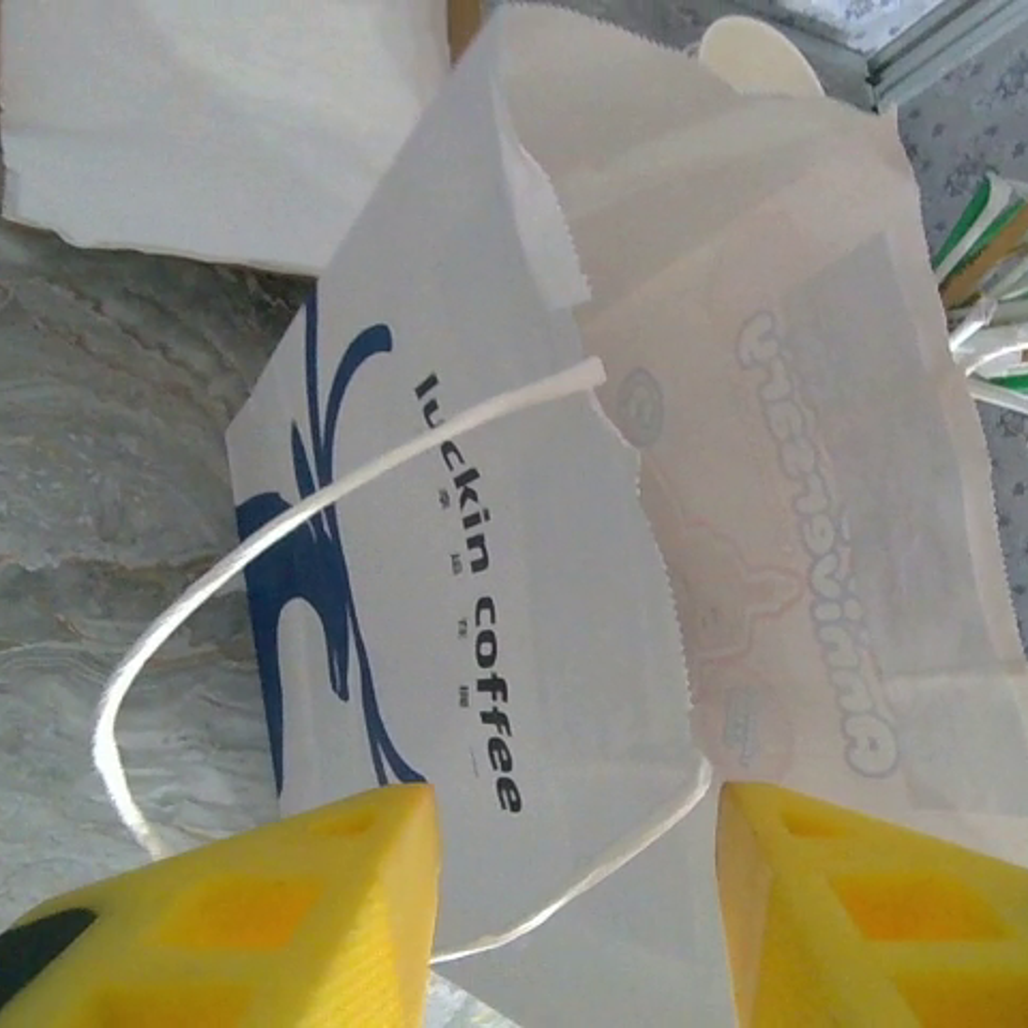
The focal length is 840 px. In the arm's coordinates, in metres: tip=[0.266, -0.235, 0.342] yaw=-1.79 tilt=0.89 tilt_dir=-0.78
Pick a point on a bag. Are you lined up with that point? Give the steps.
Bag: at (585, 198)
Going straight down, the gripper lands at: (157, 768)
Gap right in the image ≈ 0.059 m
Gap up in the image ≈ 0.157 m
Image right, in the arm's axes = (cos(yaw), sin(yaw)) = (cos(-1.79), sin(-1.79)) = (-0.217, -0.976)
Image up, in the arm's axes = (-sin(yaw), cos(yaw)) = (0.976, -0.217)
Move = gap right × image right + gap up × image up = 0.059 × (-0.217, -0.976) + 0.157 × (0.976, -0.217) = (0.140, -0.092) m
Target = tip + move = (0.266, -0.235) + (0.140, -0.092) = (0.406, -0.327) m
Length of the move = √(0.140² + (-0.092)²) = 0.168 m
Lined up (within 0.02 m)? 0.168 ≥ 0.02, so no
